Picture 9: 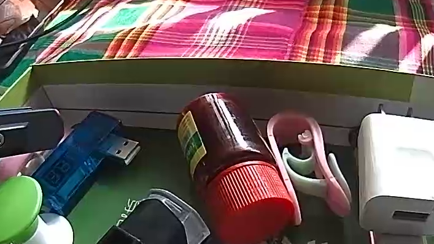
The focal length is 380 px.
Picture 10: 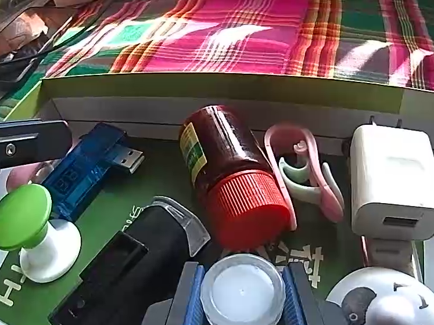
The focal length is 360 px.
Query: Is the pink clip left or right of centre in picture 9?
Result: right
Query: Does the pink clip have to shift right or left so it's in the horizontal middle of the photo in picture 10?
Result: left
